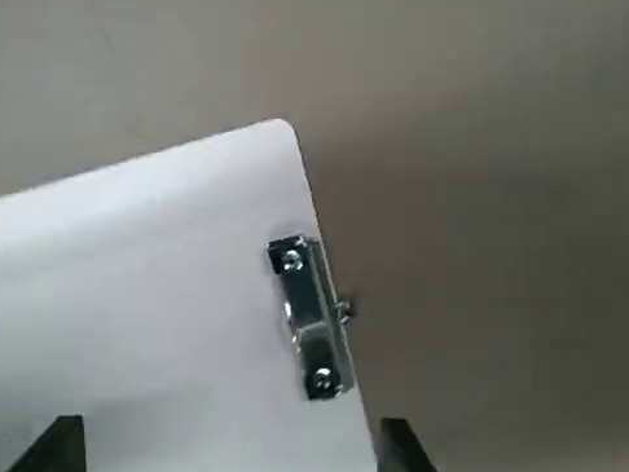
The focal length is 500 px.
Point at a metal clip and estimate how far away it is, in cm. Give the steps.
Position in the image: (319, 314)
Endpoints: (297, 235), (341, 394)
Apparent span = sqrt((341 - 297)^2 + (394 - 235)^2) = 165 px
Physical span ≈ 9.7 cm
Distance = focal length * physical span / apparent span = 500 * 9.7 / 165 = 29.4 cm
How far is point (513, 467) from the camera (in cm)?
30.4
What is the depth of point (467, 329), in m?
0.284
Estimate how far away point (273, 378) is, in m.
0.299
